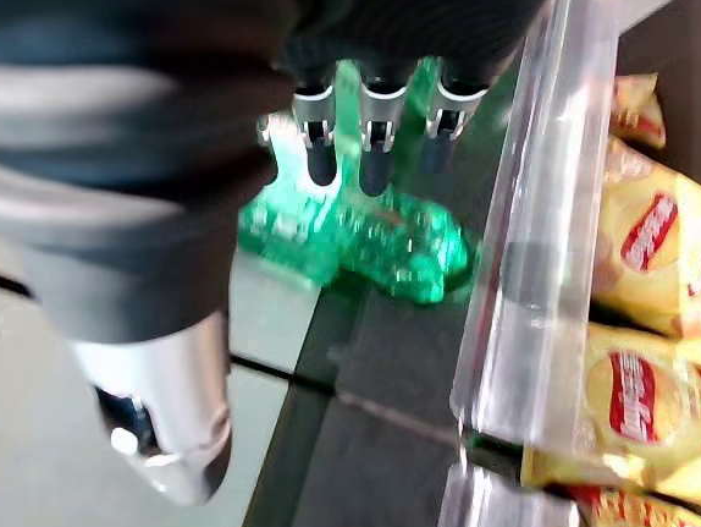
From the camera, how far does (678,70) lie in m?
0.53

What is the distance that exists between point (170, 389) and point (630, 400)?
0.39m

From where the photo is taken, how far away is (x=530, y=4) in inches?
3.17

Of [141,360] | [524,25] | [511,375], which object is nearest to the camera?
[141,360]

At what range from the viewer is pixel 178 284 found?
0.06 metres

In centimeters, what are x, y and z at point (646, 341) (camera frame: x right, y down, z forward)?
(26.2, 7.0, 36.6)

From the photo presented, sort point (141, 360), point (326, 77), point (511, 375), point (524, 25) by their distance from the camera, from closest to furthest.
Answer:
point (141, 360)
point (524, 25)
point (326, 77)
point (511, 375)

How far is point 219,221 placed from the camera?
58mm

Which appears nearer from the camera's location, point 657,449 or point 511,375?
point 511,375

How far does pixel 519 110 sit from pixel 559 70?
0.03 meters

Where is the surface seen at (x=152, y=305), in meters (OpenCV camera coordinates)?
(-0.031, 0.007, 0.058)

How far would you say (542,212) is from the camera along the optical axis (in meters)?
0.22

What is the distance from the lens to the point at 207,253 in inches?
2.36

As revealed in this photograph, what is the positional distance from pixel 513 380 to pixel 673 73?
1.871 ft

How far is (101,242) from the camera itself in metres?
0.05

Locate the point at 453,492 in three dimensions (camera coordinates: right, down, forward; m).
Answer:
(0.045, 0.101, 0.173)

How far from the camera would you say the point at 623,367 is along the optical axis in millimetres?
352

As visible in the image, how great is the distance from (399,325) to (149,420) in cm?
21.4

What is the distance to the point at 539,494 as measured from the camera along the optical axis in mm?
165

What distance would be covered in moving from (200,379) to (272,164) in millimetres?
42

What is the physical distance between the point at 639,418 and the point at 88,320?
40.2cm

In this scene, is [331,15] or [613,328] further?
[613,328]

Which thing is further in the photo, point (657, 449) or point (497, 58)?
point (657, 449)
